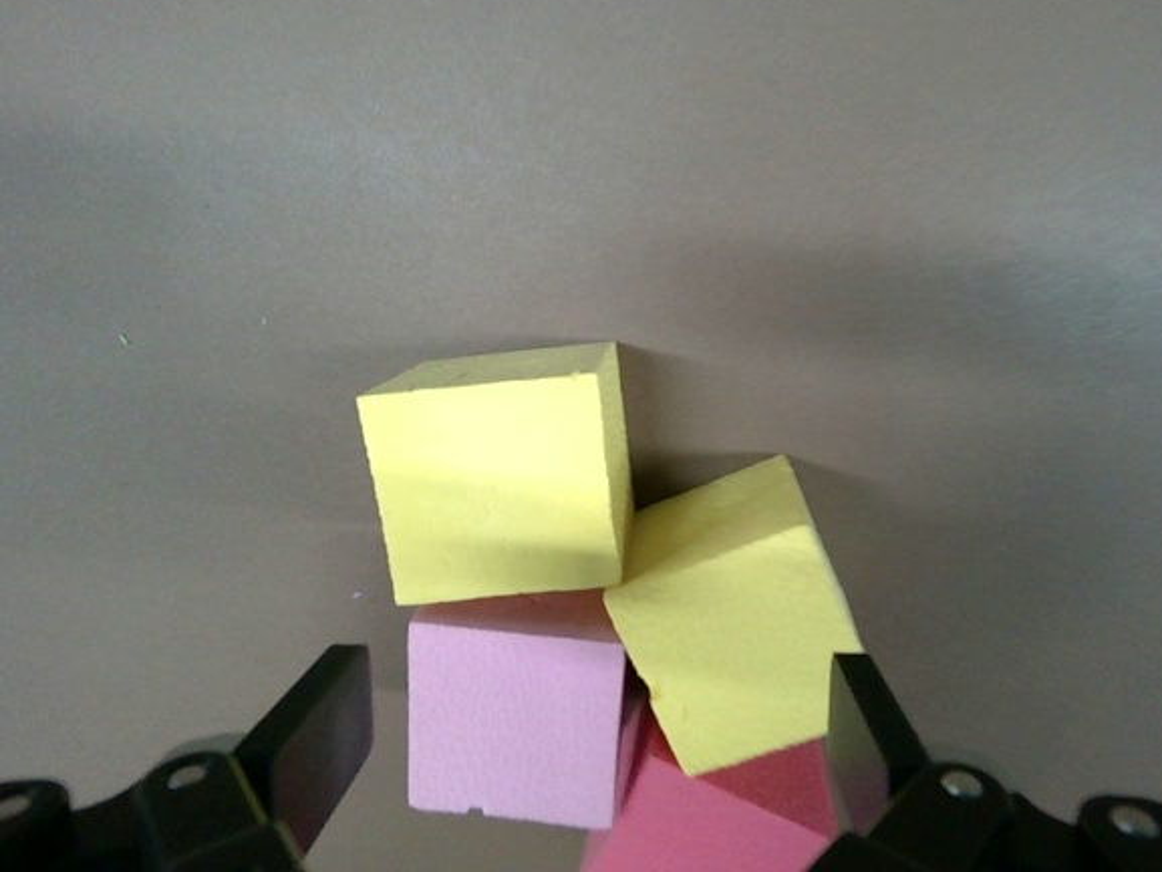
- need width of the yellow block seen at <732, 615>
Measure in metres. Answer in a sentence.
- I'd put it at 0.058 m.
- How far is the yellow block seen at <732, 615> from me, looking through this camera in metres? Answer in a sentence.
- The yellow block seen at <732, 615> sits about 0.209 m away.
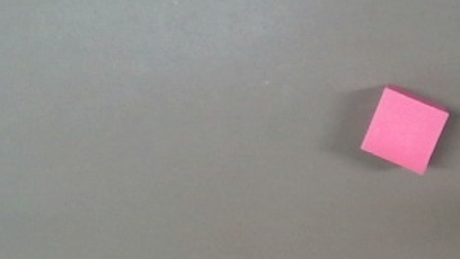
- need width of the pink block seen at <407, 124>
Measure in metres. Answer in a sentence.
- I'd put it at 0.058 m.
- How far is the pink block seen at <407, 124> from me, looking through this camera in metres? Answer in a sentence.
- The pink block seen at <407, 124> sits about 0.537 m away.
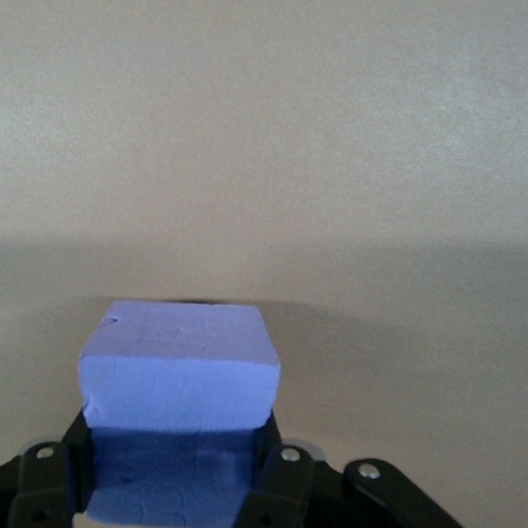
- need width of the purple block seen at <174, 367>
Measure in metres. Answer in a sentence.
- I'd put it at 0.058 m.
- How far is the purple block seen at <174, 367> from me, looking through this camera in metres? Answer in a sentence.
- The purple block seen at <174, 367> sits about 0.122 m away.
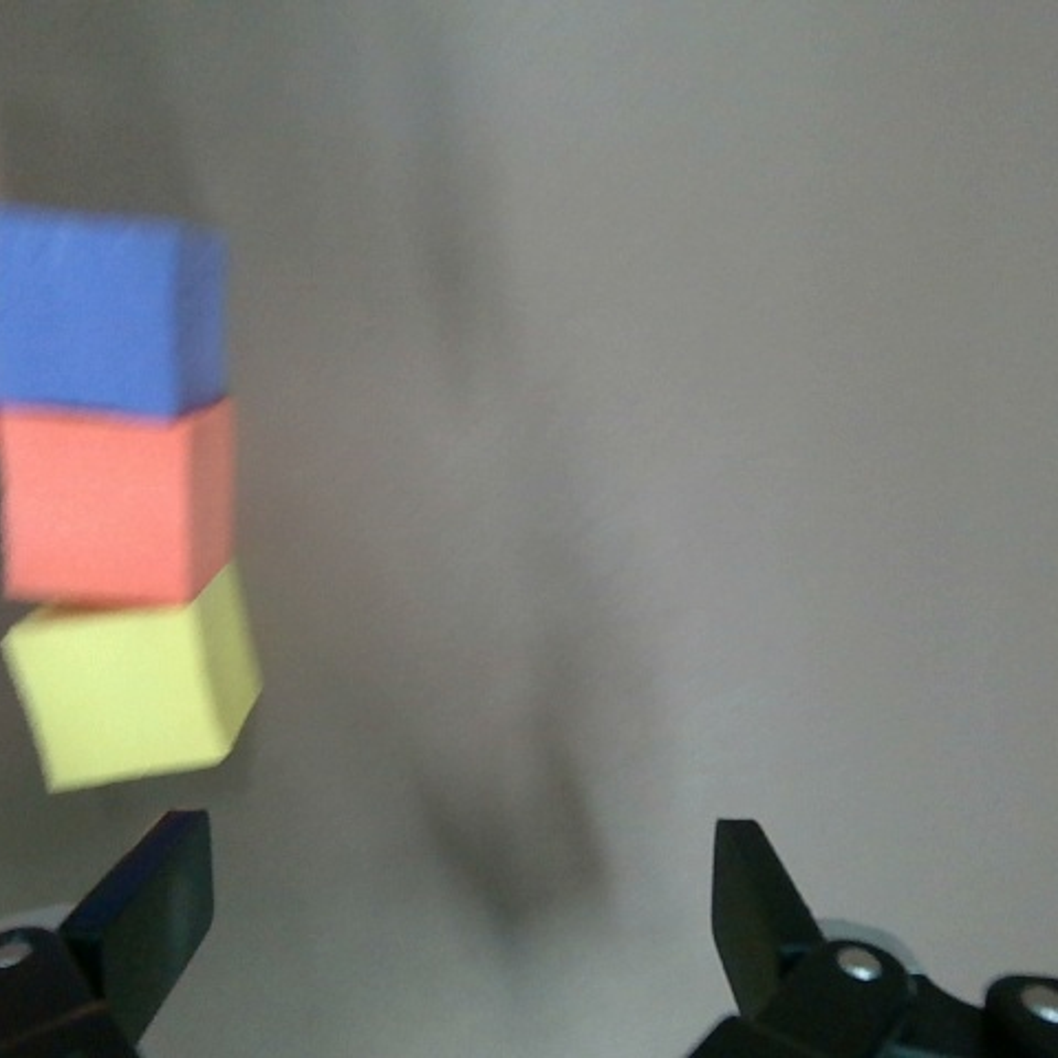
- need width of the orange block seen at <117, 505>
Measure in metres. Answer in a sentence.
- I'd put it at 0.077 m.
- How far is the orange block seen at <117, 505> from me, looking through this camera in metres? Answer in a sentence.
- The orange block seen at <117, 505> sits about 0.279 m away.
